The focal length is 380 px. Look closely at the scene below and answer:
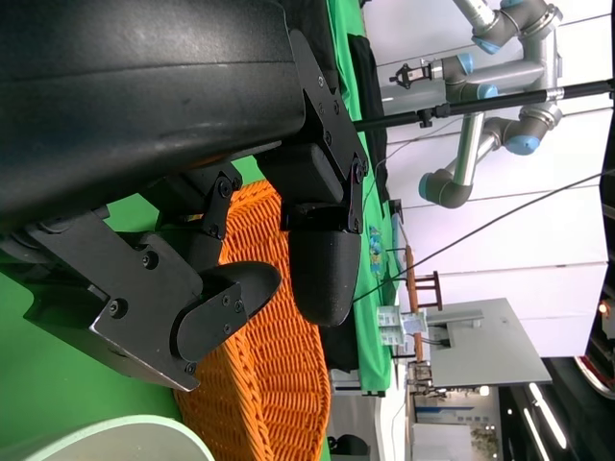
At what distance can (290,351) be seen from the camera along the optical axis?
464 mm

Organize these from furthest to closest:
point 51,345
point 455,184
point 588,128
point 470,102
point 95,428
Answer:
point 588,128 → point 455,184 → point 470,102 → point 51,345 → point 95,428

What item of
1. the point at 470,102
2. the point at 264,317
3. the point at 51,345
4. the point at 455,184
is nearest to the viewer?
the point at 51,345

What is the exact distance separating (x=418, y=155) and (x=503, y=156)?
1.339ft

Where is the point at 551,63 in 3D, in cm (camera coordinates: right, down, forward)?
(90.9, -64.3, 143.0)

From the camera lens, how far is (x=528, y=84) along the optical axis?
147.1 centimetres

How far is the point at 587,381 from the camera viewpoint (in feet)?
14.97

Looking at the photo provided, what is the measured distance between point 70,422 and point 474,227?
206.8 cm

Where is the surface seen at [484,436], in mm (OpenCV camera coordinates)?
(2222, 2668, 4854)

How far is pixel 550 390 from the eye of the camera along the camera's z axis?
482.2 cm

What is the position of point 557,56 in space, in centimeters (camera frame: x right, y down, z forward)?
(93.7, -67.3, 143.2)

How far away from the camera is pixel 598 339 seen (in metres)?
4.35

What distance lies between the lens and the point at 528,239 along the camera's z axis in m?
1.93

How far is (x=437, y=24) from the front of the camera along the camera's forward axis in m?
1.69

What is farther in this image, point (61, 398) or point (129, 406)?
point (129, 406)

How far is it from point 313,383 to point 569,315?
2087mm

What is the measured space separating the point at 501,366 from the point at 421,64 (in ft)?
3.52

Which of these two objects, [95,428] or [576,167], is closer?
[95,428]

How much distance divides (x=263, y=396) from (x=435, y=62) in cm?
125.7

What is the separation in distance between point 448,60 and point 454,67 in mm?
31

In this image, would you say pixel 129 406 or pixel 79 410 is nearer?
pixel 79 410

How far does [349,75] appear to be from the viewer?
0.92m

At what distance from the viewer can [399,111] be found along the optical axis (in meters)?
1.62
